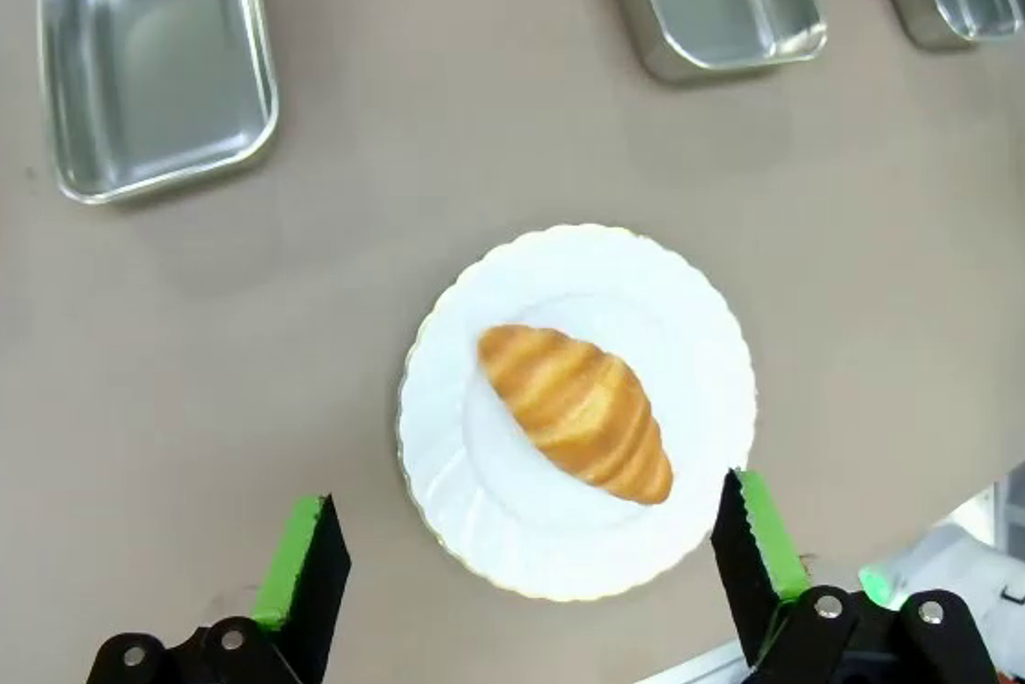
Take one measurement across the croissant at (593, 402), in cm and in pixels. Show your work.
Actual size: about 6.9 cm
Edge pixels: (534, 445), (634, 373)
Size in the image = sqrt((634 - 534)^2 + (445 - 373)^2) = 123 px
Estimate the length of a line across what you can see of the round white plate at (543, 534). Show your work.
Actual size: about 22.6 cm
Edge pixels: (483, 575), (664, 249)
Size in the image = sqrt((664 - 483)^2 + (575 - 249)^2) = 373 px
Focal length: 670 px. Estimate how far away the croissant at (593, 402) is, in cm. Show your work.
Depth = focal length * actual size / size in the image = 670 * 6.9 / 123 = 37.6 cm
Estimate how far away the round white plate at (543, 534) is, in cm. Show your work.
Depth = focal length * actual size / size in the image = 670 * 22.6 / 373 = 40.6 cm
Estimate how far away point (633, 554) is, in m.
0.395
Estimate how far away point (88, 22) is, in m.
0.337
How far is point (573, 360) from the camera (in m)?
0.363
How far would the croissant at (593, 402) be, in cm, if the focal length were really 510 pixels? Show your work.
Depth = focal length * actual size / size in the image = 510 * 6.9 / 123 = 28.6 cm
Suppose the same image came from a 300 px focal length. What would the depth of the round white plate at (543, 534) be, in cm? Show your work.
Depth = focal length * actual size / size in the image = 300 * 22.6 / 373 = 18.2 cm
